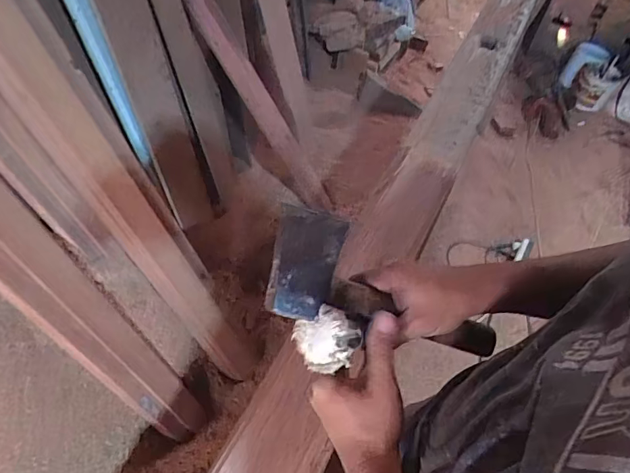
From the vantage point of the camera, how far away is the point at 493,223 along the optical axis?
182.8cm

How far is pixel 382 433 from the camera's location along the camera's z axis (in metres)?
0.398

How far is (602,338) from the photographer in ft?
0.902

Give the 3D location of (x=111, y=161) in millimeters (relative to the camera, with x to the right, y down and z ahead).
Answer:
(-323, -118, 711)

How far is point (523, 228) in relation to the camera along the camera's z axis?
6.055 ft

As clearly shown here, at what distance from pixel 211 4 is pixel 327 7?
28.13 inches

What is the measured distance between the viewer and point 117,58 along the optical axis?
89.0cm

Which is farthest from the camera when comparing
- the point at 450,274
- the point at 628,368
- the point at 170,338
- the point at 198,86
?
the point at 198,86

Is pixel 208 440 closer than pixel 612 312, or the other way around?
pixel 612 312

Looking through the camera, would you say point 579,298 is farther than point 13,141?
No

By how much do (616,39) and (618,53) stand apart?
0.179 ft

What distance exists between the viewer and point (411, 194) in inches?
32.48

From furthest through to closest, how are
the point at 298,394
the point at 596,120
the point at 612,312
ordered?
the point at 596,120, the point at 298,394, the point at 612,312

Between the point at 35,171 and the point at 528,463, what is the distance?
2.825ft

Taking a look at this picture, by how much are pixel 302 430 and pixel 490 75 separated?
87.6 cm

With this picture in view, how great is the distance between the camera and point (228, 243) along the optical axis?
54.46 inches

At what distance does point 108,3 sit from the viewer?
916 millimetres

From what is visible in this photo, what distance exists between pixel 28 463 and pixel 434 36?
226.7 cm

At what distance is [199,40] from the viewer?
41.48 inches

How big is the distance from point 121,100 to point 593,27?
1871 millimetres

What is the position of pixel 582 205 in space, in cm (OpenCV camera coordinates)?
(101.7, -11.7, 176.4)

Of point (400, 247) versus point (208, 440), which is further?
point (208, 440)

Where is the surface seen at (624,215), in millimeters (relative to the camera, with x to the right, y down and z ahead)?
(1132, -75, 1700)
